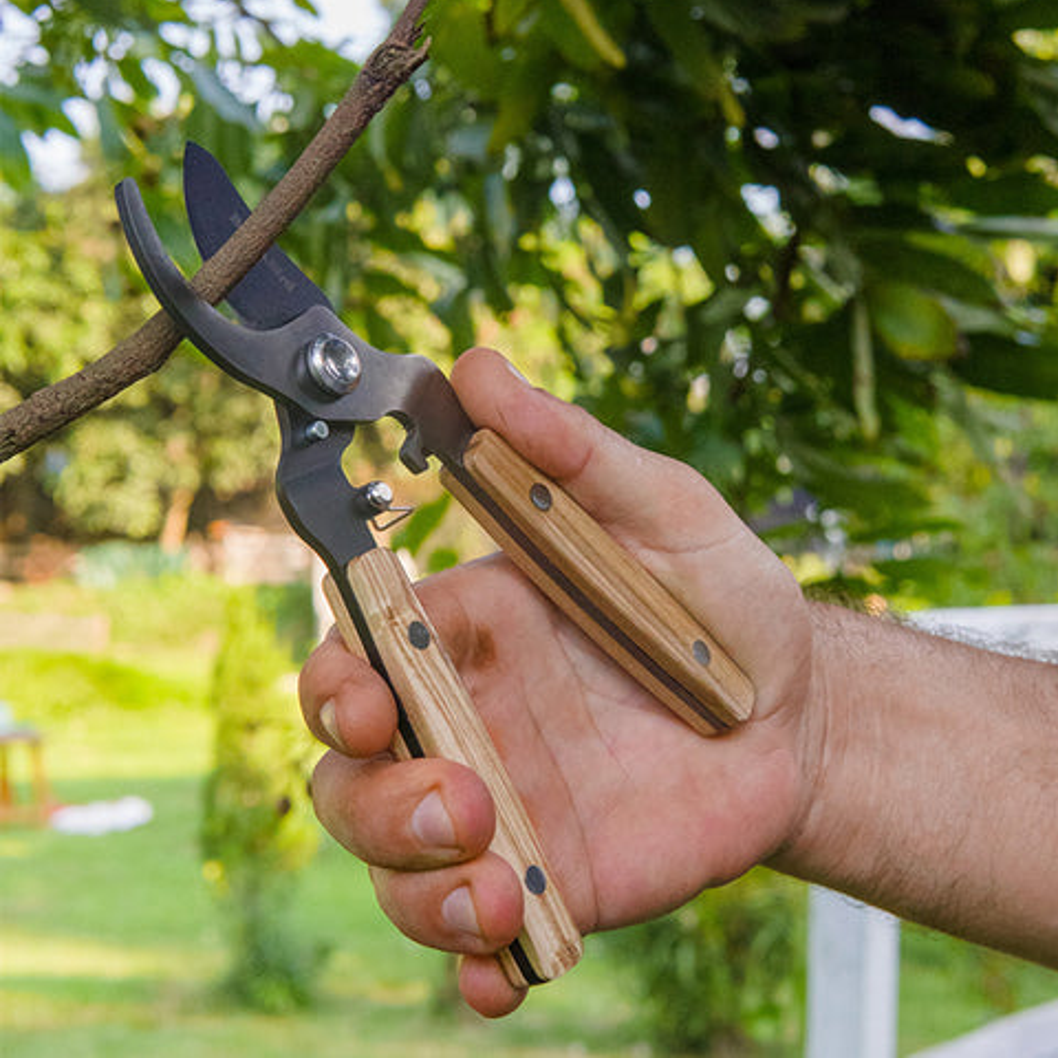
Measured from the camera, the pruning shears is eighteen inches away.
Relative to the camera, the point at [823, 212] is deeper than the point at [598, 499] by four inches.
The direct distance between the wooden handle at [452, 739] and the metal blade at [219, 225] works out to five inches.
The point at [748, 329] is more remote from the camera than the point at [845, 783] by four inches.
